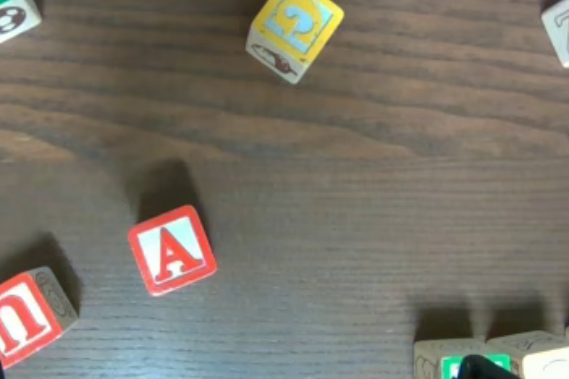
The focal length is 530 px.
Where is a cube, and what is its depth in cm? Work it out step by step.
Pixel: (298, 20)
Endpoints: (264, 8), (320, 49)
Size in pixels = √((320 - 264)² + (49 - 8)²) = 69 px
Physical size ≈ 2.9 cm
Distance from the camera = focal length · physical size / size in pixels = 530 · 2.9 / 69 = 22.3 cm
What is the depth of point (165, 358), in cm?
24.4
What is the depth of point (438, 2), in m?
0.258
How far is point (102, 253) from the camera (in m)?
0.245
